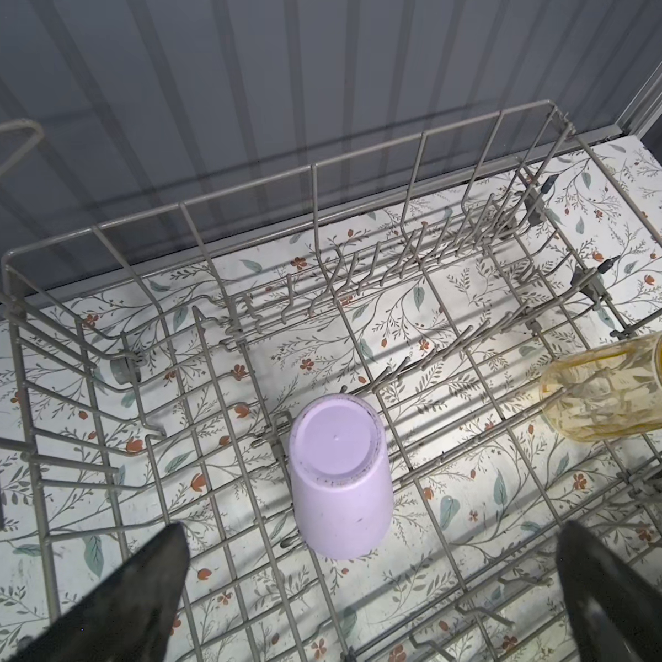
To reach the dish rack seen at (170, 373), does the lilac cup need to go left or right, judging by the image?
left

If a person carried the dish rack seen at (170, 373) to the lilac cup, would they be moving it farther from the camera or closer to the camera?
closer

